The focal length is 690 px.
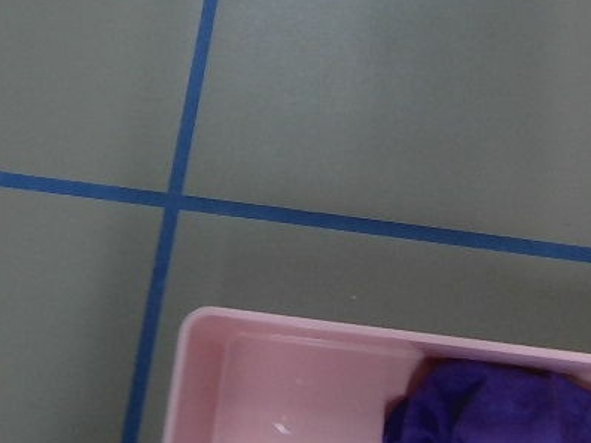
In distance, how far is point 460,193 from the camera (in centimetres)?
45.9

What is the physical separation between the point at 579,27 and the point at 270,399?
33.3 centimetres

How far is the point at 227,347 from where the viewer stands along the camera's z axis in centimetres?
44.0

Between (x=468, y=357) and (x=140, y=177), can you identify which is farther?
(x=140, y=177)

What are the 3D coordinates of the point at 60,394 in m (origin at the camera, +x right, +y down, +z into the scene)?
(-0.147, 0.108, 0.445)

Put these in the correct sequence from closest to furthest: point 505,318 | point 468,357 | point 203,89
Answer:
point 468,357 < point 505,318 < point 203,89

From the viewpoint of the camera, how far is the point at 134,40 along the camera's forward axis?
0.486 metres

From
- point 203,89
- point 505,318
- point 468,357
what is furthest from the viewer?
point 203,89

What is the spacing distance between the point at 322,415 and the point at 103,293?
160mm

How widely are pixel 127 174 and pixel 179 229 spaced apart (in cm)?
5.3

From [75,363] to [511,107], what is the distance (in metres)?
0.334

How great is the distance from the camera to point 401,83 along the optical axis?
0.474 meters

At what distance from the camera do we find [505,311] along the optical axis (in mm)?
444

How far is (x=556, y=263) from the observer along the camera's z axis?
17.65 inches

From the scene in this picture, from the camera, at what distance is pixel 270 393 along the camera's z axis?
0.436m

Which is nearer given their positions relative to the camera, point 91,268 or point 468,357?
point 468,357

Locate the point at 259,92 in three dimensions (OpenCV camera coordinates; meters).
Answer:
(-0.025, -0.090, 0.476)

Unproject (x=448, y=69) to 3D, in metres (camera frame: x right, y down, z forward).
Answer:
(0.108, -0.107, 0.474)

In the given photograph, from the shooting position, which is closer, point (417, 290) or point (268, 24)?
point (417, 290)

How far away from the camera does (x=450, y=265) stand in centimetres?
45.1

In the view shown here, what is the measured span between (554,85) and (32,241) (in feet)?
1.215

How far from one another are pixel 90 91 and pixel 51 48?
0.044m

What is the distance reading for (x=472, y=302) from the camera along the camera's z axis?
1.464 feet
